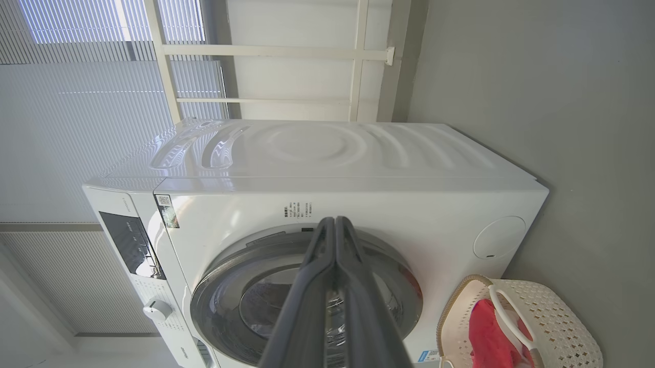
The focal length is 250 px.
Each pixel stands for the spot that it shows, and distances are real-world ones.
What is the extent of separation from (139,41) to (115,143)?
0.528 metres

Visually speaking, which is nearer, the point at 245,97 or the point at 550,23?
the point at 550,23

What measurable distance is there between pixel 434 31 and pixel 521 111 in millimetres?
491

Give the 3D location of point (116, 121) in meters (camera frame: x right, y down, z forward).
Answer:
(-1.014, -0.293, 1.187)

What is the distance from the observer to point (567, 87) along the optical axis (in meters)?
0.406

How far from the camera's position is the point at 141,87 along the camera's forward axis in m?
1.126

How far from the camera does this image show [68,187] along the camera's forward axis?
133.4 centimetres

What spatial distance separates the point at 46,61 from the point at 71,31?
0.199 meters

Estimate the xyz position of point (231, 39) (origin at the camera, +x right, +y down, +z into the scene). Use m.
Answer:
(-0.381, -0.577, 1.005)

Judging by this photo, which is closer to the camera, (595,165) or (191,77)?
(595,165)

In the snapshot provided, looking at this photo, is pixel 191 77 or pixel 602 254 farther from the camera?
pixel 191 77

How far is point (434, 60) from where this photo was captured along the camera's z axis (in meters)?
0.844

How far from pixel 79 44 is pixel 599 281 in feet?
5.869

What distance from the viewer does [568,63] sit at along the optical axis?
0.402m

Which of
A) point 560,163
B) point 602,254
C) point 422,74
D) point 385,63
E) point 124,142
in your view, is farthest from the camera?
point 124,142

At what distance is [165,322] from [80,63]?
1.242 metres

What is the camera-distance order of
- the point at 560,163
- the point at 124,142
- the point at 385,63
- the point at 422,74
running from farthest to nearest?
1. the point at 124,142
2. the point at 385,63
3. the point at 422,74
4. the point at 560,163

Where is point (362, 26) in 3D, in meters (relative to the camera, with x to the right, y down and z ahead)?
(0.137, -0.582, 0.927)

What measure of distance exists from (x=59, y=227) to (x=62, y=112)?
75.4 cm

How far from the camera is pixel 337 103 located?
1.152m

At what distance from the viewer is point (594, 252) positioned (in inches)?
14.43

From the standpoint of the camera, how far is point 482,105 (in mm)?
619

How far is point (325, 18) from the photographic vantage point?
98.1 cm
